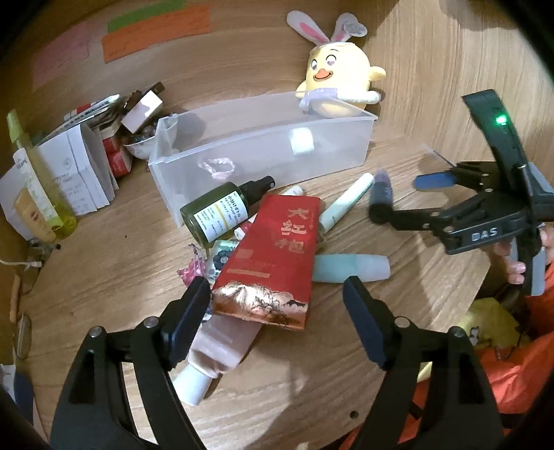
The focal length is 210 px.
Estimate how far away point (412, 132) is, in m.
0.347
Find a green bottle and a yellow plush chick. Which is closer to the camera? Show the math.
Green bottle: pixel (222, 208), depth: about 17.3 cm
Yellow plush chick: pixel (337, 64), depth: about 30.8 cm
Comparison: 17.3 < 30.8
Closer to the camera: green bottle
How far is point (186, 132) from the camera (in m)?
0.282
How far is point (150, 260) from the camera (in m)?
0.178
